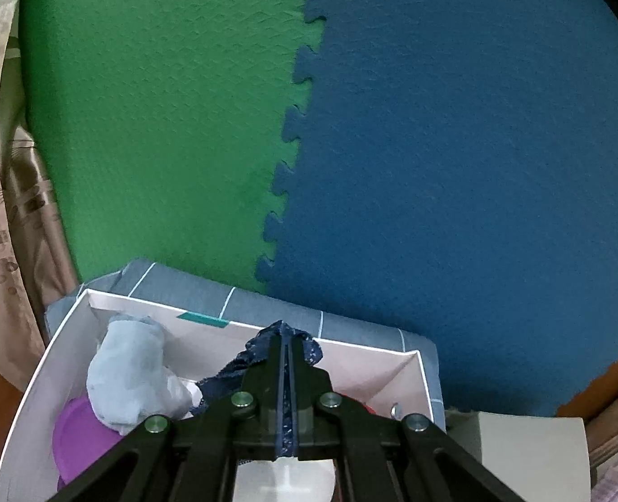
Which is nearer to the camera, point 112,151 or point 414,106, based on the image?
point 414,106

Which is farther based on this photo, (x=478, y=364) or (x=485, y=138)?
(x=478, y=364)

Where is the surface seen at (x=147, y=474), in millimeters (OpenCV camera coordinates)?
(-36, 52, 39)

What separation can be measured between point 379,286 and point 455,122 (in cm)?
25.1

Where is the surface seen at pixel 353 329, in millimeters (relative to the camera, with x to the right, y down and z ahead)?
(61, 104, 357)

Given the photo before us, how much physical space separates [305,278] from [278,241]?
0.236ft

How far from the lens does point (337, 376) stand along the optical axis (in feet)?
0.778

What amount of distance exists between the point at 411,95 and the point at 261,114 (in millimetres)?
175

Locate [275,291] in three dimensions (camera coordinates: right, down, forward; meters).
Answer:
(-0.054, 0.066, 0.442)

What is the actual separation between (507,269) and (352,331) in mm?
253

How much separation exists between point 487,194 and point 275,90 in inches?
11.18

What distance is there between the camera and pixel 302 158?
0.324m

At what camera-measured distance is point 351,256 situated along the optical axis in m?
0.381

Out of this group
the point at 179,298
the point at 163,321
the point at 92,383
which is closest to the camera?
the point at 92,383

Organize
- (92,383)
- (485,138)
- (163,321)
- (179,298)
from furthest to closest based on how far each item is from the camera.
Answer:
(179,298), (485,138), (163,321), (92,383)

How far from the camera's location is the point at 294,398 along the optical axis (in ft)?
0.262

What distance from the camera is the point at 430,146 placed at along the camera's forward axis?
278 mm

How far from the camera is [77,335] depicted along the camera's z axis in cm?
14.9

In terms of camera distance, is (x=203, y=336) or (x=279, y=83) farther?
(x=279, y=83)

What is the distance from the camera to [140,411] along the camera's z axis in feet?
0.399

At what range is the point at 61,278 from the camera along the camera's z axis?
1.414ft

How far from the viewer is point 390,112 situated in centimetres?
26.8

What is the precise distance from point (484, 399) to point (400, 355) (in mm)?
513
